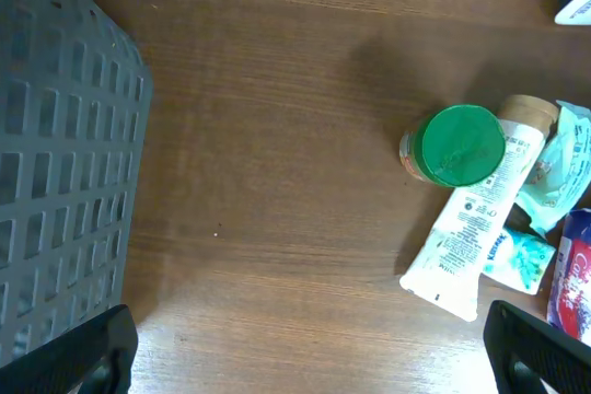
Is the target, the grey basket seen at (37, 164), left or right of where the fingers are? left
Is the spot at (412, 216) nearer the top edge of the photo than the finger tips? yes
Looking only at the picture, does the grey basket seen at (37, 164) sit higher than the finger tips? yes
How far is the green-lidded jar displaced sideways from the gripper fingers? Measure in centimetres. 11.5 to the right
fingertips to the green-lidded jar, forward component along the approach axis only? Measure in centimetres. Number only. 19.7
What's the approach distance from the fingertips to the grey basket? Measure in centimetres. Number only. 11.6
